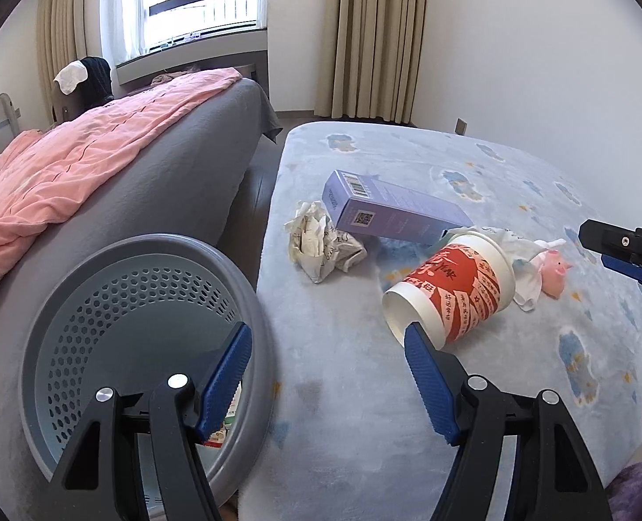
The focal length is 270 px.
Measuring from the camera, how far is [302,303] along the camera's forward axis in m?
0.21

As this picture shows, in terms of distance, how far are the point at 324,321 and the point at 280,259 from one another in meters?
0.07

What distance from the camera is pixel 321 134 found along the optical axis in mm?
467

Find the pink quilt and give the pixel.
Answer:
(62,171)

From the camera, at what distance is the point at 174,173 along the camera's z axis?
1.392 ft

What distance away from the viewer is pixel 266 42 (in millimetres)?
1532

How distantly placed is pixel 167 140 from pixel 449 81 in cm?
147.5

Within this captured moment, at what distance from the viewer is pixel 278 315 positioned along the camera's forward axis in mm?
203

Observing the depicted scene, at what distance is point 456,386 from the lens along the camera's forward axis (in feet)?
0.23

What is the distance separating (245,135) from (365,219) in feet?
2.60

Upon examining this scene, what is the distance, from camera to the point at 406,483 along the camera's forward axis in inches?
4.58

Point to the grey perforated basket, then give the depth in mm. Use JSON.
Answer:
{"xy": [119, 299], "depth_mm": 254}

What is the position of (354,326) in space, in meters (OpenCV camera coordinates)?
(0.025, 0.049, 0.198)

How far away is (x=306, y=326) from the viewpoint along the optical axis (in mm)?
197

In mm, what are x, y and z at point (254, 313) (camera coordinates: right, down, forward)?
(-46, 37, 181)

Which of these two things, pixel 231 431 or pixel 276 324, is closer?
pixel 231 431

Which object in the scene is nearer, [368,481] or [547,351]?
[368,481]

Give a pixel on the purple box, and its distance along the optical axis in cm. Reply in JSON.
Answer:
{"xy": [392, 211], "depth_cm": 20.2}

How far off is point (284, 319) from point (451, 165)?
0.39 m

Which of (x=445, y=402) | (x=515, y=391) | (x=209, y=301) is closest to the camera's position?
(x=445, y=402)
